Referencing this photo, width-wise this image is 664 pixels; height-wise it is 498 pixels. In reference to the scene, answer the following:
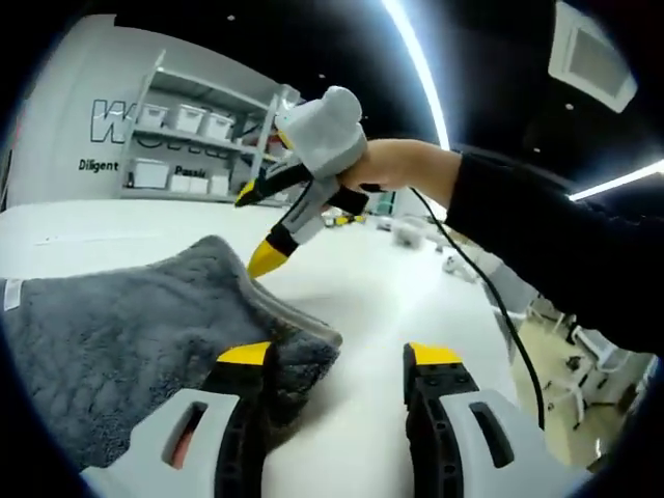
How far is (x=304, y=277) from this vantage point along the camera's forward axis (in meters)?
0.334

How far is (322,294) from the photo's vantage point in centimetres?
28.9

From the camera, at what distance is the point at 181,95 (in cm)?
160.1

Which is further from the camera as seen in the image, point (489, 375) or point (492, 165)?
point (492, 165)

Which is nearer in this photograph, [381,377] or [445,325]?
[381,377]

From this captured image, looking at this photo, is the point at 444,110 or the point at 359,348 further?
the point at 444,110

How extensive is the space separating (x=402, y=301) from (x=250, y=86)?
354.2 cm

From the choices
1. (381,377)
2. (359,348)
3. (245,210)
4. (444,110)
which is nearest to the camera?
(381,377)

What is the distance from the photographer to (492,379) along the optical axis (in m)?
0.148

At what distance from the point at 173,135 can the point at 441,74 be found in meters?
3.203

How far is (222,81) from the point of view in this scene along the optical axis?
2.027 meters

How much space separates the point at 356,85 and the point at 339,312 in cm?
373.9

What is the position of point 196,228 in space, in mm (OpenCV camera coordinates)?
(-334, -49, 454)

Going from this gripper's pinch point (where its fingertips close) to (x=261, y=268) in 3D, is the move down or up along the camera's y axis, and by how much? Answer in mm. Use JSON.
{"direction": "up", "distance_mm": 30}

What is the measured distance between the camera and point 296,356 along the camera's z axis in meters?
0.100

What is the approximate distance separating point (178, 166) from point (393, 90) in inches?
129.83

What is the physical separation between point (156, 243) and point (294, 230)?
28.3 cm

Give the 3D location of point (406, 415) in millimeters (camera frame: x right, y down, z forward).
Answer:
(48, 113, 112)

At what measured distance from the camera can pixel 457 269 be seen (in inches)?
24.30

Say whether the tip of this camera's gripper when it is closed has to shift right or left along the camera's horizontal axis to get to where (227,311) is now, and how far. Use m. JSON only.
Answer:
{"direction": "left", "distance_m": 0.074}

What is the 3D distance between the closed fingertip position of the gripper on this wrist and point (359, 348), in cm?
7.8

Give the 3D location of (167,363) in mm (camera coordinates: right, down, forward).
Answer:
(-87, 60, 77)

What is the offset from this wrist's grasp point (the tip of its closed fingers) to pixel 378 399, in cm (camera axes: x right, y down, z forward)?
(3.3, 5.5, 0.1)

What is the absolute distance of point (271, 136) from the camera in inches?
118.87

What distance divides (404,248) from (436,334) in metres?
0.688

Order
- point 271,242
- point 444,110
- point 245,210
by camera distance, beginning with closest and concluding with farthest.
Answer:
point 271,242, point 245,210, point 444,110

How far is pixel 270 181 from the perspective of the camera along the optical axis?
0.881ft
